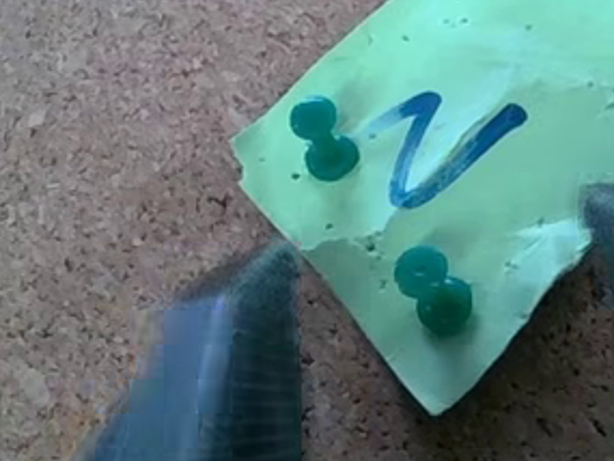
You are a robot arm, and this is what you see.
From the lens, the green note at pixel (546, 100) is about 128 mm away.
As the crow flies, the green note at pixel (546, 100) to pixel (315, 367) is 53 mm.
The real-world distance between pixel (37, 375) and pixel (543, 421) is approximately 75 mm.
